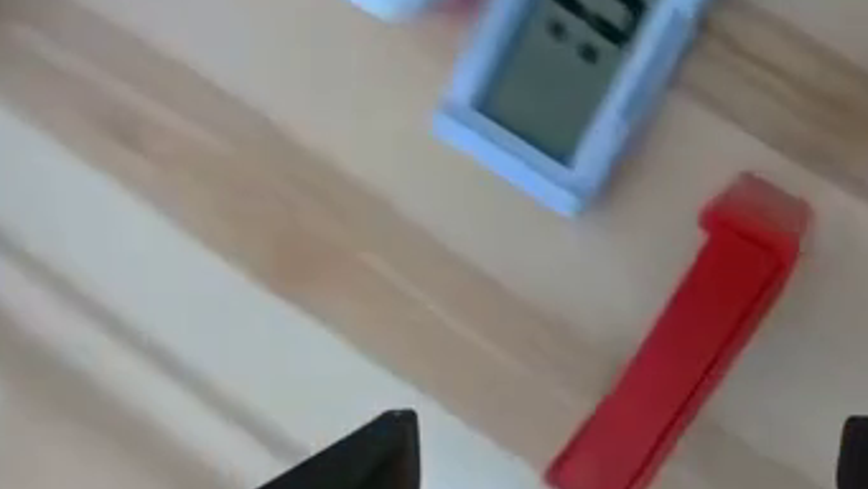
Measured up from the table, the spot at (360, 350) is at zero inches.
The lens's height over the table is six inches.
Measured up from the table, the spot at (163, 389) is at zero inches.
